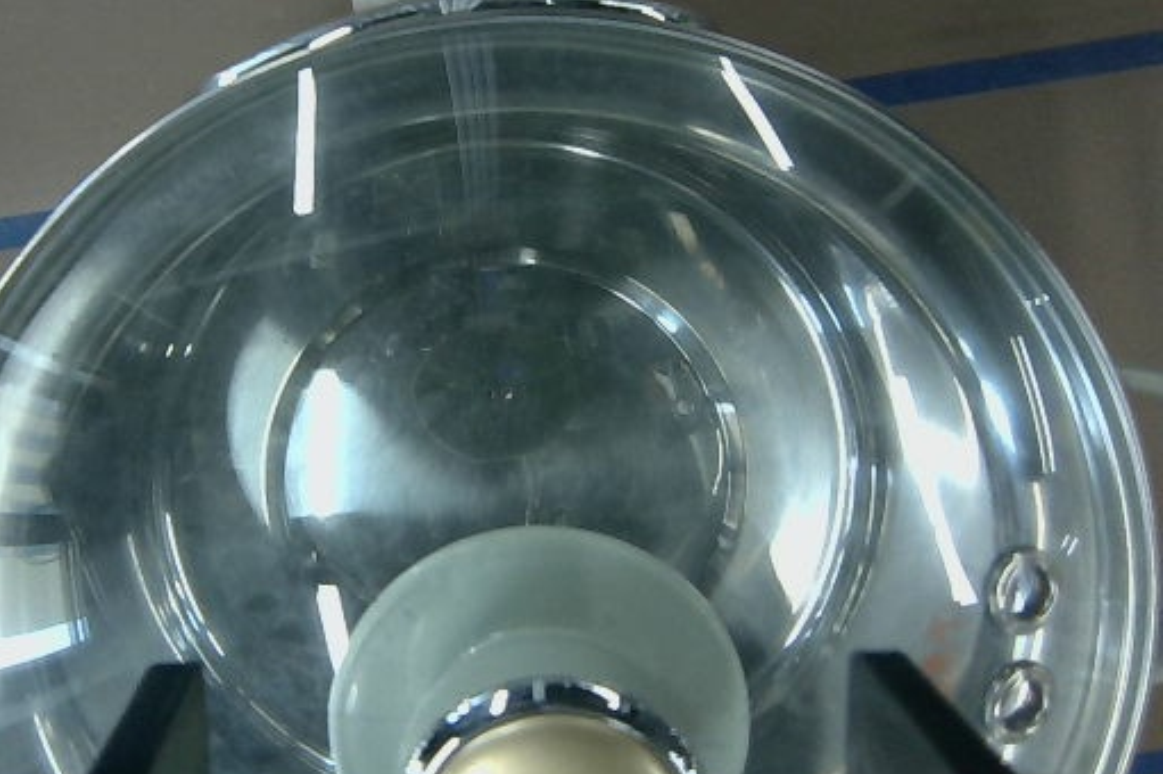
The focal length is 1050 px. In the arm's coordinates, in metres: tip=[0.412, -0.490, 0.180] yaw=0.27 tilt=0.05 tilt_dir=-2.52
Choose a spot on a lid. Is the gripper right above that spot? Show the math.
Lid: at (472, 265)
Spot straight below the gripper: (519, 677)
Offset right in the image ≈ -0.008 m
Offset up in the image ≈ 0.054 m
Image right, in the arm's axes = (cos(yaw), sin(yaw)) = (cos(0.27), sin(0.27)) = (0.964, 0.267)
Image up, in the arm's axes = (-sin(yaw), cos(yaw)) = (-0.267, 0.964)
Move = offset right * image right + offset up * image up = -0.008 * (0.964, 0.267) + 0.054 * (-0.267, 0.964) = (-0.022, 0.050) m
Goal = tip + move = (0.412, -0.490) + (-0.022, 0.050) = (0.390, -0.440) m
Distance to move = sqrt((-0.022)^2 + 0.050^2) = 0.055 m
Lined up (within 0.02 m)? 0.055 >= 0.02, so no
